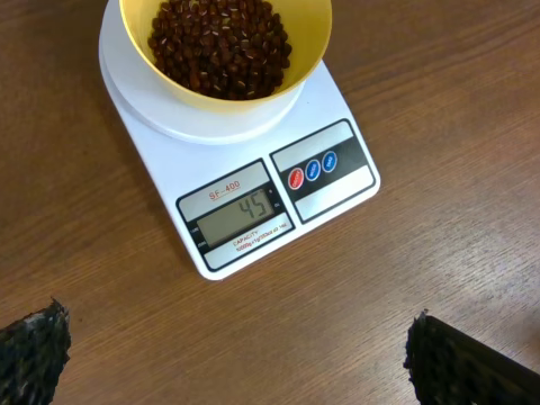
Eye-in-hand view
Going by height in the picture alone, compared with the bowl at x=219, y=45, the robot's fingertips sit lower.
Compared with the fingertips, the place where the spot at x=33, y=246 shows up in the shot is higher.
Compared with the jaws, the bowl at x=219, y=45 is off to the left.
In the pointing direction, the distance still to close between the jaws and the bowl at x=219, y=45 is 7in.
